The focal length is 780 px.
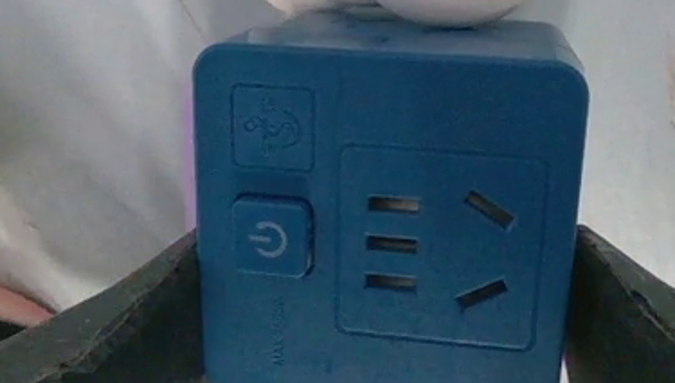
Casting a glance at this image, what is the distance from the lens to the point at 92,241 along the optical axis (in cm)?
28.8

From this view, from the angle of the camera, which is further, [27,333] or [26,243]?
[26,243]

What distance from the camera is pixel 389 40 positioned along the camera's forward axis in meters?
0.117

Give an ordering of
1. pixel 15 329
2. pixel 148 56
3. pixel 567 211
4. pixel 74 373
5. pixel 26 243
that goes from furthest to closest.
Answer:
pixel 26 243 → pixel 15 329 → pixel 148 56 → pixel 567 211 → pixel 74 373

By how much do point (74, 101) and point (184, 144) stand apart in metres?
0.041

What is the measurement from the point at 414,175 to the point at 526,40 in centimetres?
3.1

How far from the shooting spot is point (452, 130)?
108 mm

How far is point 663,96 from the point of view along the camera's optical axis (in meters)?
0.172

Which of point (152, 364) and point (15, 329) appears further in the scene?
point (15, 329)

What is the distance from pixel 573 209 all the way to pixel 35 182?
8.90 inches

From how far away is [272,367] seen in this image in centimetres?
12.7

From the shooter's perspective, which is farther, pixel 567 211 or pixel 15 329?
pixel 15 329

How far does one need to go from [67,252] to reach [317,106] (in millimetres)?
214

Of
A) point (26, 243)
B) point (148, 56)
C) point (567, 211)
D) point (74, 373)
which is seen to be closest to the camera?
point (74, 373)

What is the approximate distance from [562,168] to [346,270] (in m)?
0.035

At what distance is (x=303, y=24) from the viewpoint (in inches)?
5.31

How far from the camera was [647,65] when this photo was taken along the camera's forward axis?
170 millimetres

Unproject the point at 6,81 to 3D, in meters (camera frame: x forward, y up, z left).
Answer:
(0.261, 0.036, 0.109)

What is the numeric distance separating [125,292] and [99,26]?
0.139 meters

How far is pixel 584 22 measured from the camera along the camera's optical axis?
0.560 ft

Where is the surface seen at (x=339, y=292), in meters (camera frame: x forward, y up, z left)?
(0.119, -0.015, 0.000)

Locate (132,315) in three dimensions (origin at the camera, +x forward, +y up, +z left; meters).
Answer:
(0.104, -0.016, 0.027)

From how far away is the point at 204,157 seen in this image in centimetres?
11.8
